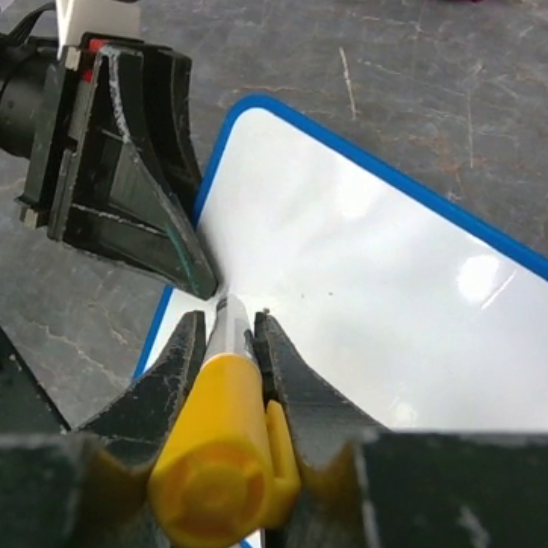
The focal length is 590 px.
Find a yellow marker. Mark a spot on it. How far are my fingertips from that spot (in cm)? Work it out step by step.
Where the fingertips would meet: pixel (230, 331), depth ≈ 14.9 cm
Yellow marker: pixel (223, 483), depth ≈ 6.5 cm
Forward = object depth − fingertip depth = 6.5 − 14.9 = -8.4 cm
Right of the fingertips ≈ 0.0 cm
Down from the fingertips ≈ 0.6 cm
Distance = √(forward² + right² + down²) = √((-8.4)² + 0.0² + 0.6²) = 8.4 cm
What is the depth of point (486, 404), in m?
0.216
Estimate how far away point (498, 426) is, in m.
0.214
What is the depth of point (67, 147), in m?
0.282
